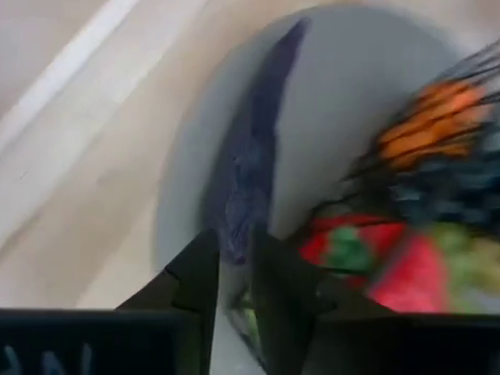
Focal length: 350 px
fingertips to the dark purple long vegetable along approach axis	11 cm.
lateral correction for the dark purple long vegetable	Right.
